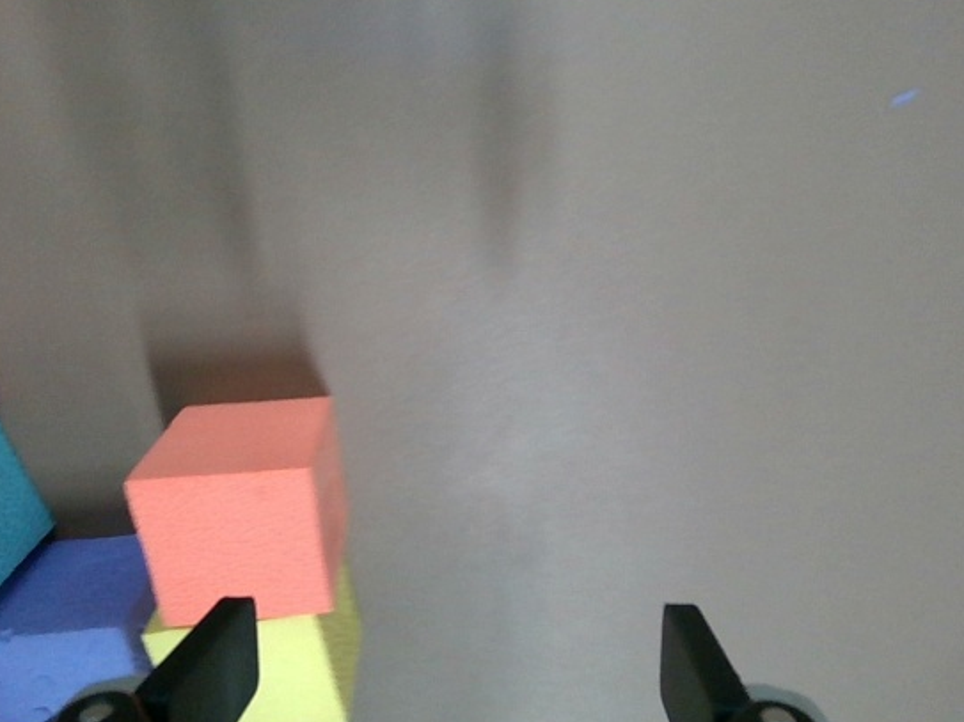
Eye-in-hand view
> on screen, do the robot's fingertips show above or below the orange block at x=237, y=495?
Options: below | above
below
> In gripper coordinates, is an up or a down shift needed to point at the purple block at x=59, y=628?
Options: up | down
down
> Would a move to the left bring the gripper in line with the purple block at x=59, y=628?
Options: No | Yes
Yes
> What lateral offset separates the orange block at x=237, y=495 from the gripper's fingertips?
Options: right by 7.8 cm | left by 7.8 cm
left by 7.8 cm
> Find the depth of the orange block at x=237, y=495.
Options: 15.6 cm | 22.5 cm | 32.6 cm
22.5 cm
